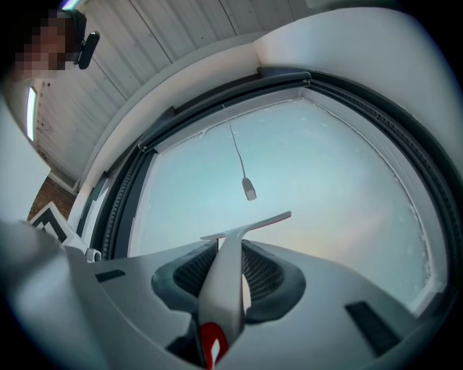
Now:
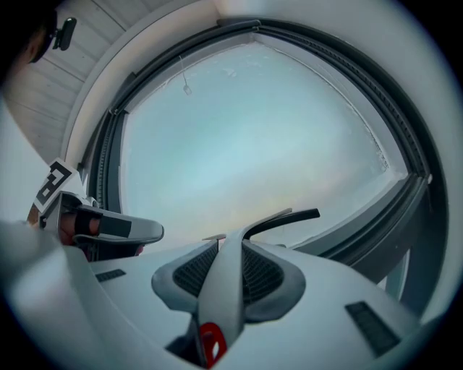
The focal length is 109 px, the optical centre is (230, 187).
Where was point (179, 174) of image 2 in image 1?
hidden
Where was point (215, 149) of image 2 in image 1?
hidden
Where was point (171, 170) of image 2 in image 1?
hidden
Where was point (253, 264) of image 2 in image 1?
on the gripper
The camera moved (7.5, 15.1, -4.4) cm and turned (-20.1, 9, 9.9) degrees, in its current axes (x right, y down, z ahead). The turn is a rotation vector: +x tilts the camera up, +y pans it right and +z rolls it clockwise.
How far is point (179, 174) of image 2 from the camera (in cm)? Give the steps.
Same point in image 1: hidden, so can't triangulate
Depth by eye ≈ 24.2 cm
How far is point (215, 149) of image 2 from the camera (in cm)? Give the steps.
Same point in image 1: hidden, so can't triangulate
Depth by eye ≈ 23.2 cm
